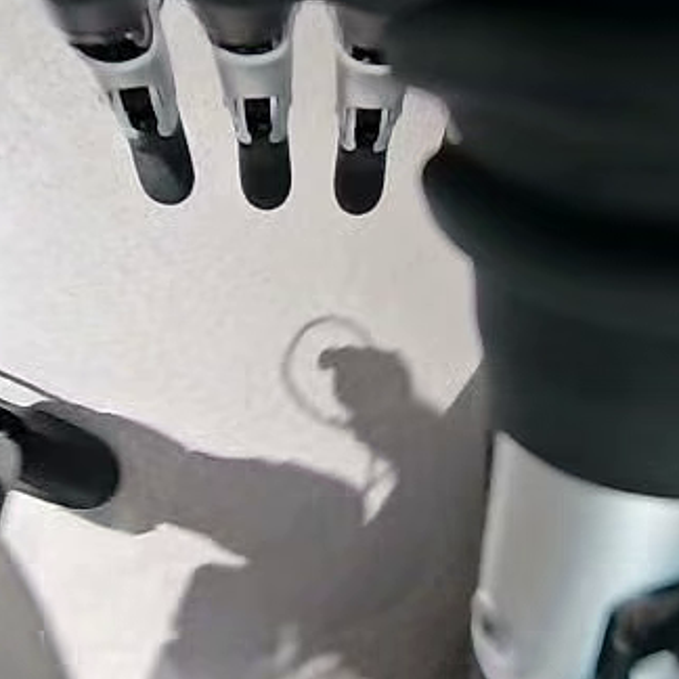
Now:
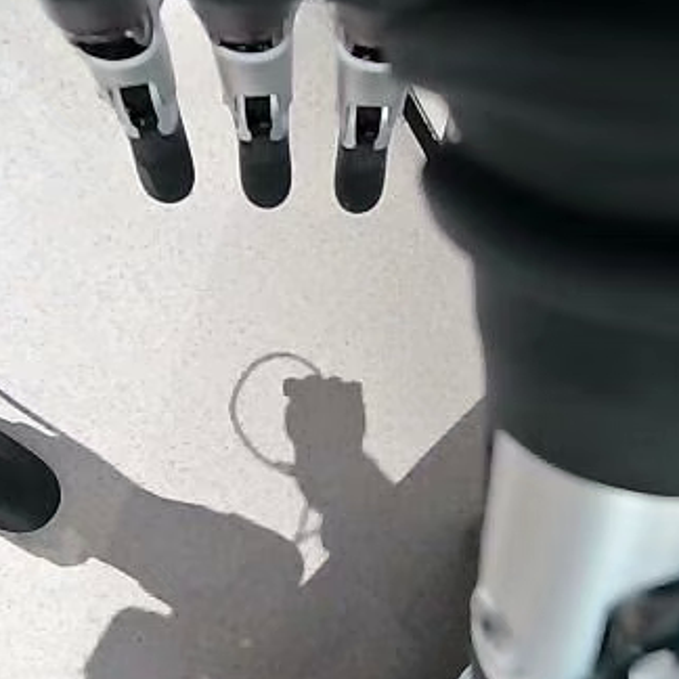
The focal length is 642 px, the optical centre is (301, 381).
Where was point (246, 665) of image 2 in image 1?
[326, 604]
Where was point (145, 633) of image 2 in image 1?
[224, 587]
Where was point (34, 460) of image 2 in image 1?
[89, 437]
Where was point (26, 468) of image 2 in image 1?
[83, 446]
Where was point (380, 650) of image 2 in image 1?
[453, 572]
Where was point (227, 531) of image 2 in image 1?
[288, 481]
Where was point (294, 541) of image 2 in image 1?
[358, 488]
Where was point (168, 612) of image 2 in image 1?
[243, 564]
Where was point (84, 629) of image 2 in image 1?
[165, 591]
